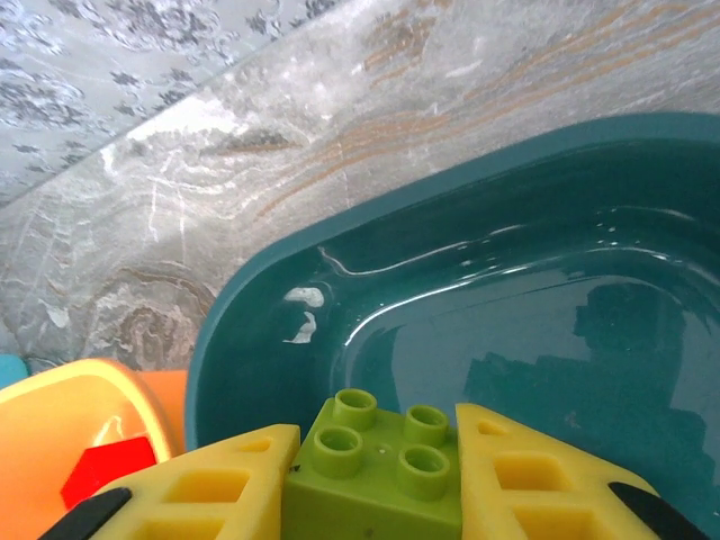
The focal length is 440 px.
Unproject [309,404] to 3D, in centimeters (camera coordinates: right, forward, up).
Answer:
(-1.9, 16.5, -5.0)

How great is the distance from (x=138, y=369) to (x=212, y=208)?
10.2 centimetres

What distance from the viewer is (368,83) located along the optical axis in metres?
0.188

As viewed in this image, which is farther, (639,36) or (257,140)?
(257,140)

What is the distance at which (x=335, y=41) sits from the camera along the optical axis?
0.655 feet

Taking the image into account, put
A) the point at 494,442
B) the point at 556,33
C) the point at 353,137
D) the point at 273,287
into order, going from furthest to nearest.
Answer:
the point at 353,137 > the point at 556,33 > the point at 273,287 > the point at 494,442

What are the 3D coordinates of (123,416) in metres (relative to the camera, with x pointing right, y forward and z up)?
(-0.129, 0.236, -0.079)

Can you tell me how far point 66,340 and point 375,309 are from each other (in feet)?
0.785

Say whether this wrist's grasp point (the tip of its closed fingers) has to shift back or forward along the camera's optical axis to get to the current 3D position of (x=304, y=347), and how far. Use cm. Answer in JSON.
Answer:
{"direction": "forward", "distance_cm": 6.5}

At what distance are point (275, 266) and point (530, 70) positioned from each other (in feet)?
0.375

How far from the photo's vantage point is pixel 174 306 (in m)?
0.237

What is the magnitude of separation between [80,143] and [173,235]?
0.443 feet

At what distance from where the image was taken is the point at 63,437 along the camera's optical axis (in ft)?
0.741

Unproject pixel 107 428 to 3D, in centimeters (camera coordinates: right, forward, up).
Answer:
(-14.0, 24.0, -8.7)

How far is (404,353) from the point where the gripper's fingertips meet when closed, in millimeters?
72

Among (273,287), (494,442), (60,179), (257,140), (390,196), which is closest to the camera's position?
(494,442)

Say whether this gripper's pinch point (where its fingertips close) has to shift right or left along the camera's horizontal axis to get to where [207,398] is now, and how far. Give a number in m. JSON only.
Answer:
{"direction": "left", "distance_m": 0.047}

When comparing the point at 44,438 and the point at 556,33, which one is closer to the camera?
the point at 556,33

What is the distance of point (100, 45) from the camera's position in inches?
8.91

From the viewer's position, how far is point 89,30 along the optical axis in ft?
0.711

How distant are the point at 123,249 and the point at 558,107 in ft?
0.811

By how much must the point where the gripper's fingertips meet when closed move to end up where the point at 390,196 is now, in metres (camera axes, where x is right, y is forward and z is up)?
(0.006, 0.009, 0.053)

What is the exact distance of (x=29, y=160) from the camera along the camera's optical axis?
323mm

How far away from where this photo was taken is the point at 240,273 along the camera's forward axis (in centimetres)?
12.4

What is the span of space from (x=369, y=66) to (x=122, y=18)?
5.02 inches

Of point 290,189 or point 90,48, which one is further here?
point 90,48

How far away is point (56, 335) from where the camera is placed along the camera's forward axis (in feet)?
0.970
